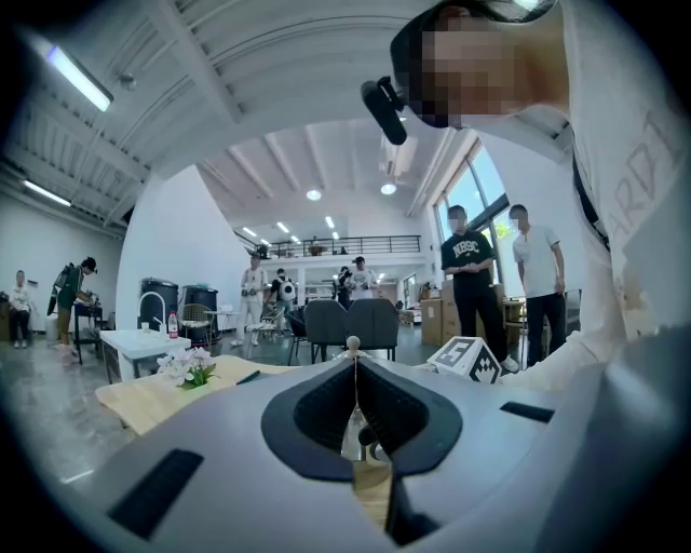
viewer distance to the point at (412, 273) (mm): 6549
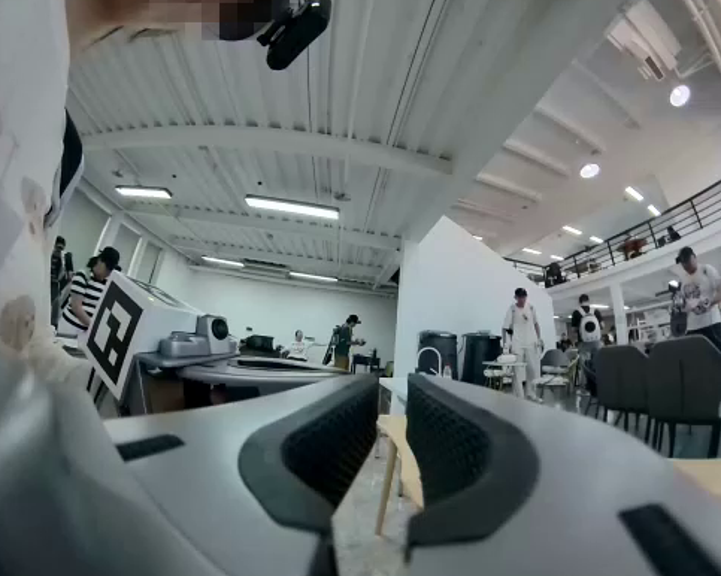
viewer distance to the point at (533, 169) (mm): 4742
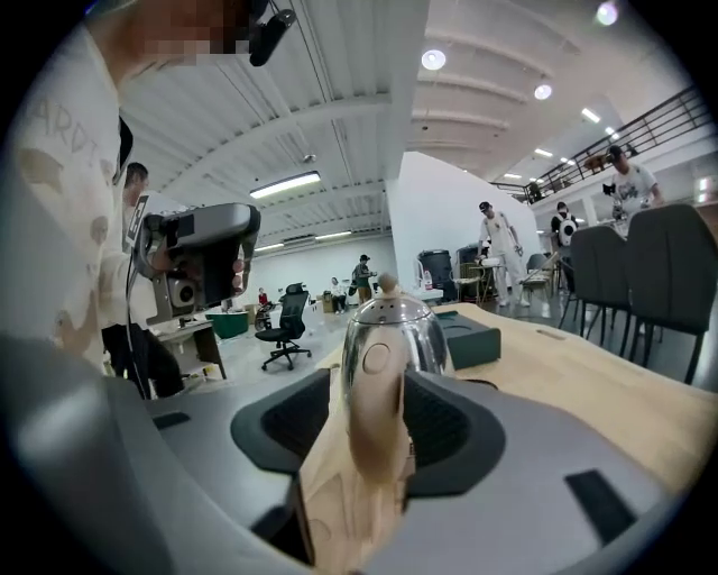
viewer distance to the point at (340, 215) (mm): 4462
